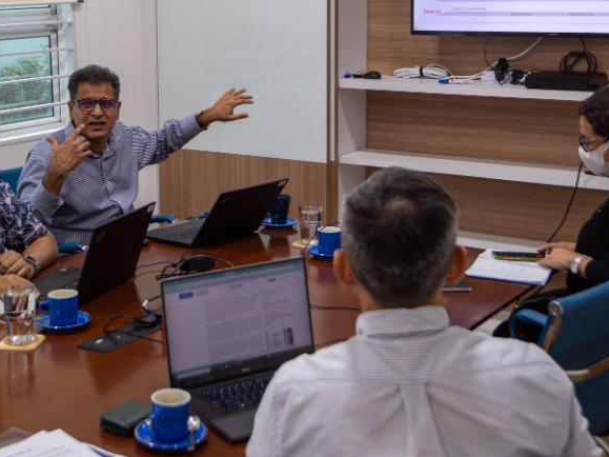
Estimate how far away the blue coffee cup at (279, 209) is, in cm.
348.2
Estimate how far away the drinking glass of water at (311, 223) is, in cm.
326.6
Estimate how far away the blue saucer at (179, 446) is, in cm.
181.0
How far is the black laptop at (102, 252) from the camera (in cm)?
269.9
